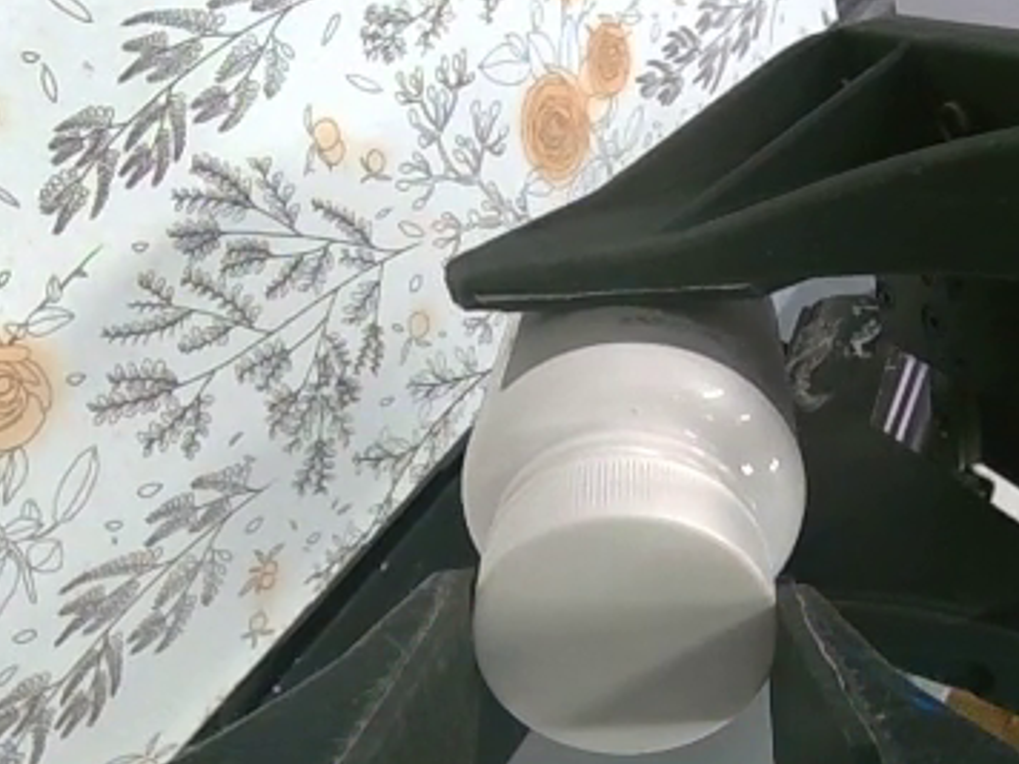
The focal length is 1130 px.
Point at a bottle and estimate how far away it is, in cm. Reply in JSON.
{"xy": [631, 473], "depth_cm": 13.5}
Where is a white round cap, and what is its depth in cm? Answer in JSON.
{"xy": [622, 599], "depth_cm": 13.5}
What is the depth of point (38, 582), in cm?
27.8
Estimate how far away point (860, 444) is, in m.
0.22
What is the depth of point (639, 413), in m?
0.15
